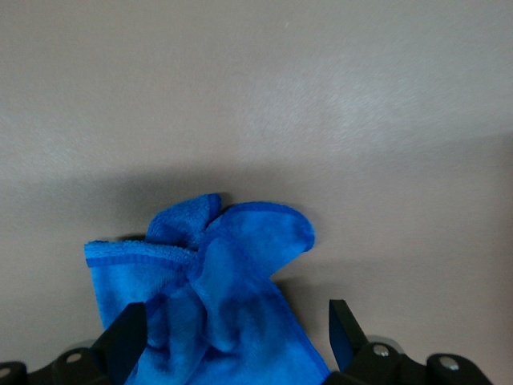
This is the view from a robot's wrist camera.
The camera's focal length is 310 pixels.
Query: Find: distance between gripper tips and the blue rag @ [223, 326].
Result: That's about 1.2 centimetres.
